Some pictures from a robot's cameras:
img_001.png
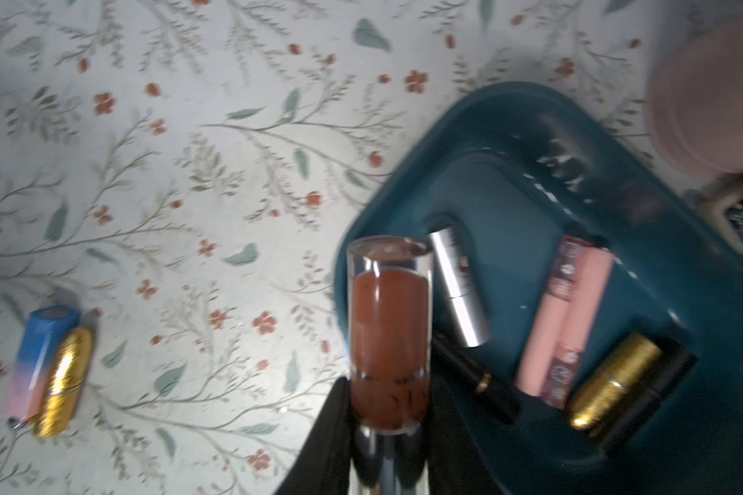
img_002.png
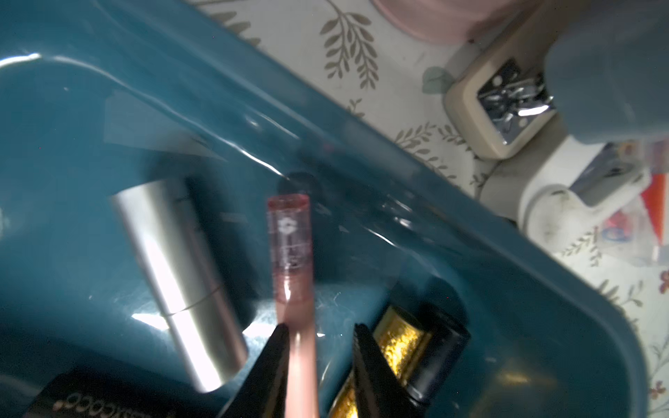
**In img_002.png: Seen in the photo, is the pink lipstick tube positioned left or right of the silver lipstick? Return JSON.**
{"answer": "right"}

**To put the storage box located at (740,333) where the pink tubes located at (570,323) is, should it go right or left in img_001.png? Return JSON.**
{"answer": "left"}

